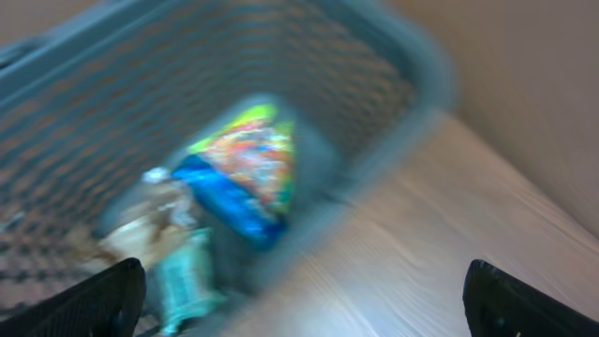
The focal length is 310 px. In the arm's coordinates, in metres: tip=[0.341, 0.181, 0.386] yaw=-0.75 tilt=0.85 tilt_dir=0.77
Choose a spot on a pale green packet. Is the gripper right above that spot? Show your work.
Pale green packet: pixel (190, 299)
Where the gripper would land: (281, 291)
Error right in the image ~ -0.117 m
Error up in the image ~ -0.012 m
Image right, in the arm's axes = (cos(yaw), sin(yaw)) = (cos(-0.75), sin(-0.75)) = (0.732, -0.682)
Image up, in the arm's axes = (-sin(yaw), cos(yaw)) = (0.682, 0.732)
Move = error right * image right + error up * image up = -0.117 * (0.732, -0.682) + (-0.012) * (0.682, 0.732) = (-0.094, 0.071) m
Goal = tip + move = (0.341, 0.181) + (-0.094, 0.071) = (0.247, 0.252) m
Length of the move = sqrt((-0.094)**2 + 0.071**2) = 0.118 m
Lined up (within 0.02 m)? 0.118 >= 0.02, so no
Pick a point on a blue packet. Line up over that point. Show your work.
Blue packet: pixel (223, 197)
Where the gripper would land: (281, 291)
Error right in the image ~ -0.090 m
Error up in the image ~ 0.125 m
Image right, in the arm's axes = (cos(yaw), sin(yaw)) = (cos(-0.75), sin(-0.75)) = (0.732, -0.682)
Image up, in the arm's axes = (-sin(yaw), cos(yaw)) = (0.682, 0.732)
Move = error right * image right + error up * image up = -0.090 * (0.732, -0.682) + 0.125 * (0.682, 0.732) = (0.019, 0.153) m
Goal = tip + move = (0.341, 0.181) + (0.019, 0.153) = (0.360, 0.334) m
Length of the move = sqrt(0.019**2 + 0.153**2) = 0.154 m
Lined up already (within 0.02 m)? 0.154 >= 0.02, so no
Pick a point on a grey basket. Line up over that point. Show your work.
Grey basket: pixel (124, 84)
Where the gripper would land: (281, 291)
Error right in the image ~ -0.192 m
Error up in the image ~ 0.216 m
Image right, in the arm's axes = (cos(yaw), sin(yaw)) = (cos(-0.75), sin(-0.75)) = (0.732, -0.682)
Image up, in the arm's axes = (-sin(yaw), cos(yaw)) = (0.682, 0.732)
Move = error right * image right + error up * image up = -0.192 * (0.732, -0.682) + 0.216 * (0.682, 0.732) = (0.007, 0.289) m
Goal = tip + move = (0.341, 0.181) + (0.007, 0.289) = (0.348, 0.470) m
Length of the move = sqrt(0.007**2 + 0.289**2) = 0.289 m
Lined up already (within 0.02 m)? 0.289 >= 0.02, so no
